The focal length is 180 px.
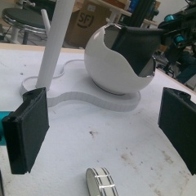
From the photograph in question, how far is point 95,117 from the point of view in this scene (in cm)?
26.8

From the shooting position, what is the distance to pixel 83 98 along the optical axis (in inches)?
11.50

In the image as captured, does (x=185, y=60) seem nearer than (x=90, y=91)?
No

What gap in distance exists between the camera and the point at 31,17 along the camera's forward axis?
108.3 cm

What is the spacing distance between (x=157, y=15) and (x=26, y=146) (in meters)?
4.03

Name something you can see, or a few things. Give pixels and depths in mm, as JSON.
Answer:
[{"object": "white egg-shaped bowl", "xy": [107, 66], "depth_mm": 280}]

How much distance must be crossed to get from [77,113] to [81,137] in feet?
0.15

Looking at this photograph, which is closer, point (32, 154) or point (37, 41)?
point (32, 154)

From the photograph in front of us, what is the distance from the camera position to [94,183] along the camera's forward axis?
15.8 cm

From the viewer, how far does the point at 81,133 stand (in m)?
0.23

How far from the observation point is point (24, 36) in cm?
113.6

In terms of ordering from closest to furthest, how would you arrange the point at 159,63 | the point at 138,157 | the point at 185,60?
the point at 138,157, the point at 185,60, the point at 159,63

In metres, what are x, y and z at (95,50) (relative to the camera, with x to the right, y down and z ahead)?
(-0.005, -0.076, 0.287)

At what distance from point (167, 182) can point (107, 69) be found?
0.574 feet

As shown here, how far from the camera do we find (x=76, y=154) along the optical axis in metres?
0.20

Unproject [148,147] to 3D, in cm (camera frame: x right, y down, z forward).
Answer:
(7.2, 7.2, 26.1)

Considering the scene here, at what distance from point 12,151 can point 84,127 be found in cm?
17.2

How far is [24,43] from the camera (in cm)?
118.8
